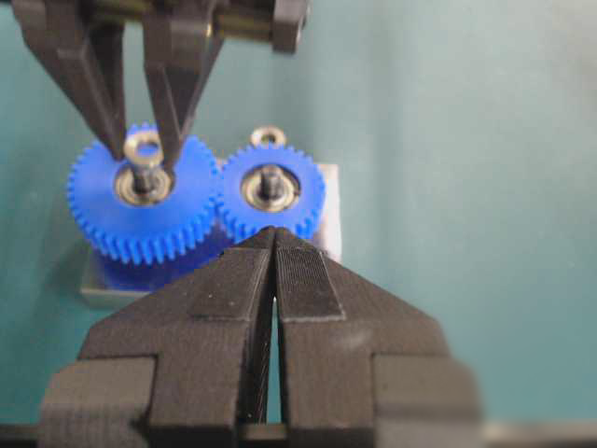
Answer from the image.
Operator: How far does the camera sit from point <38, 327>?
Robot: Around 0.347 m
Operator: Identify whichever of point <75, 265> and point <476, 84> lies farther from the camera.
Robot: Point <476, 84>
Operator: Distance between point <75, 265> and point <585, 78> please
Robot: Around 0.415 m
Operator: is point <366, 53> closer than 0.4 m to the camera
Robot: No
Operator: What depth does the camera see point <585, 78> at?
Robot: Around 0.479 m
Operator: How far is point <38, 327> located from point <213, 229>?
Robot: Around 0.117 m
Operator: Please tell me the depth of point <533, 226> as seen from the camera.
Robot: Around 0.401 m
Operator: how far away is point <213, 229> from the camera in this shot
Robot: Around 0.363 m
